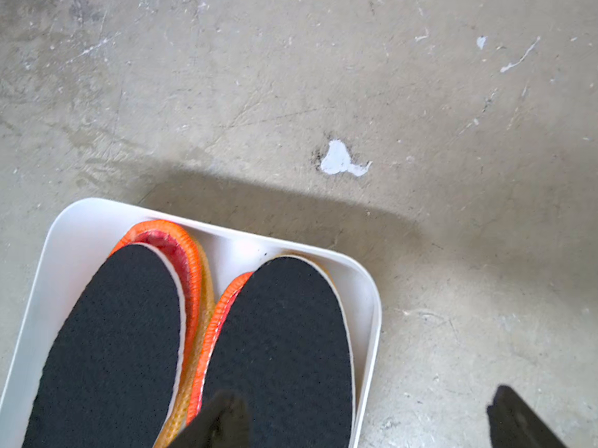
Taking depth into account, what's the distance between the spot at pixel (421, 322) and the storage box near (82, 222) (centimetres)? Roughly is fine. Looks like 20 cm.
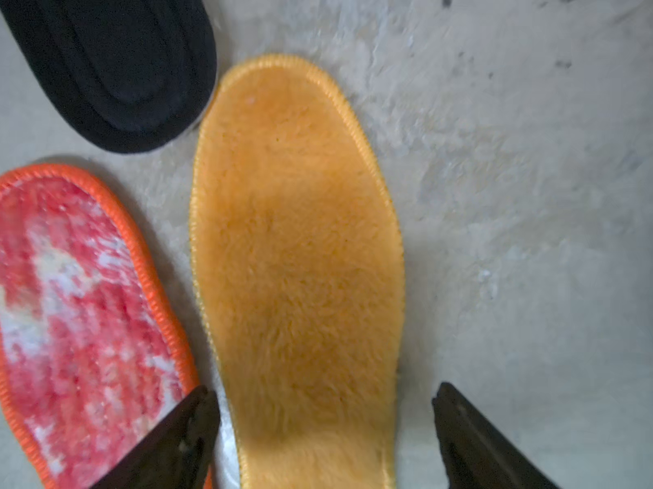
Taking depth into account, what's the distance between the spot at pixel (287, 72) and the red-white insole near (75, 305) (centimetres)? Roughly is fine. Looks like 12 cm.
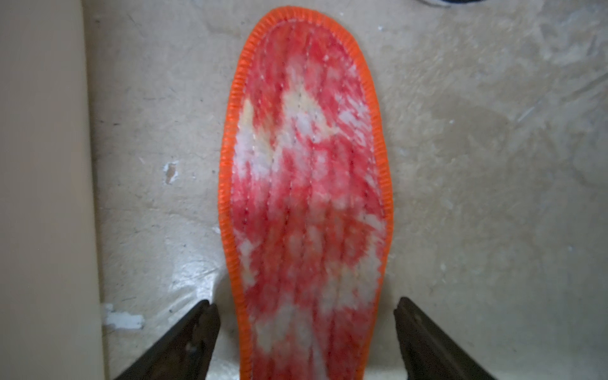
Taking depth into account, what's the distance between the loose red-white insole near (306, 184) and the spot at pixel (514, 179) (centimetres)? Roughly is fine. Looks like 10 cm.
